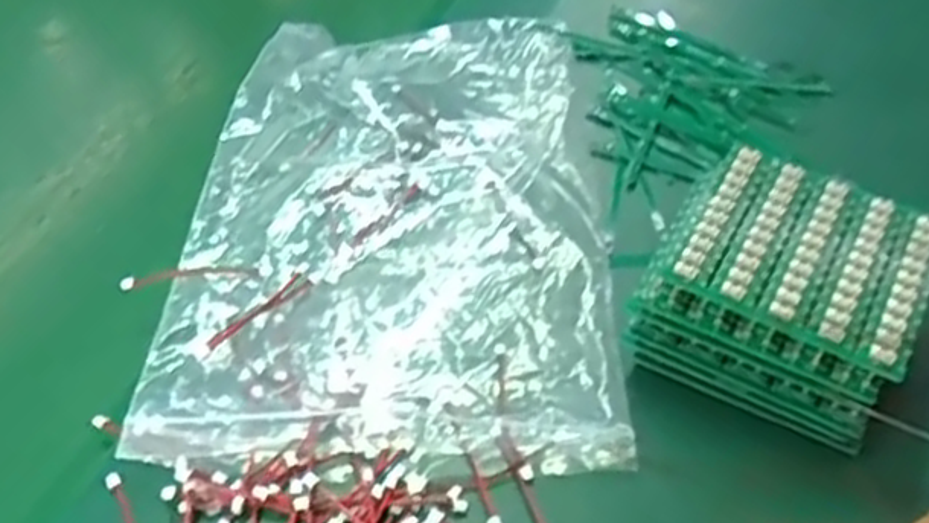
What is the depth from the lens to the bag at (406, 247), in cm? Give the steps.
Edges: (118, 435), (635, 435)
Actual span across the view ≈ 21.9 cm
Span in pixels = 635 - 118 = 517 px
Focal length ≈ 1010 px
Distance from the camera = focal length · actual span / span in pixels = 1010 · 21.9 / 517 = 42.8 cm
